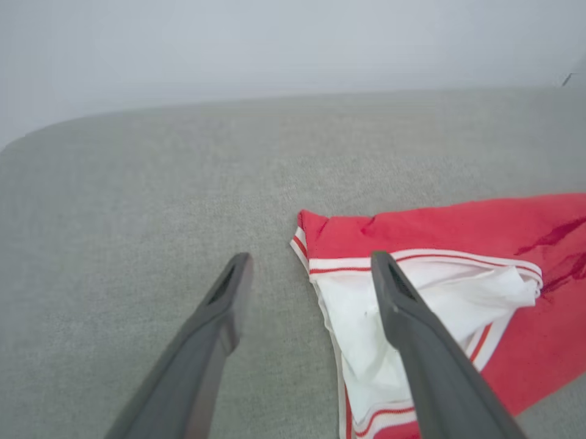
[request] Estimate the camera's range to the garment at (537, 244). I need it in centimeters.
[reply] 23.2 centimeters.
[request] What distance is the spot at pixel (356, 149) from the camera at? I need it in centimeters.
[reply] 31.5 centimeters.
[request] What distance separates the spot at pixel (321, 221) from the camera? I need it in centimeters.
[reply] 25.0 centimeters.
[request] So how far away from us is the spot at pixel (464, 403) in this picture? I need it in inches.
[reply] 2.2 inches.
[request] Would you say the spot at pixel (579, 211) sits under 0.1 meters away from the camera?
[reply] No.
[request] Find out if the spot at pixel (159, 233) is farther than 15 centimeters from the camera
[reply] Yes.
